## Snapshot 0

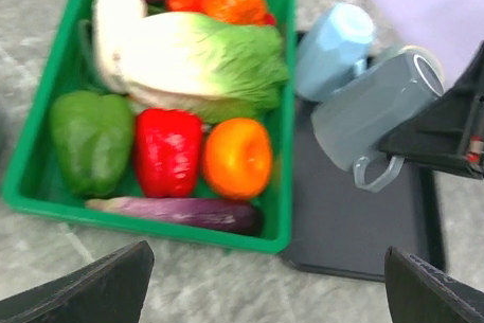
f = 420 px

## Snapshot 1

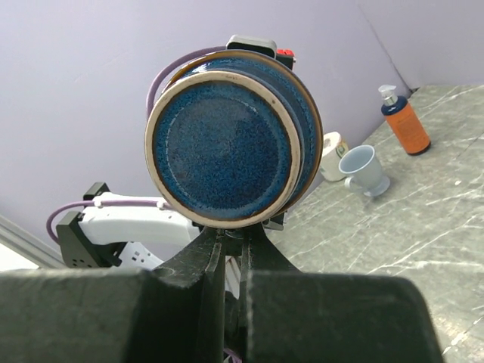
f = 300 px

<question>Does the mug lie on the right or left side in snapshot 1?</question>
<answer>right</answer>
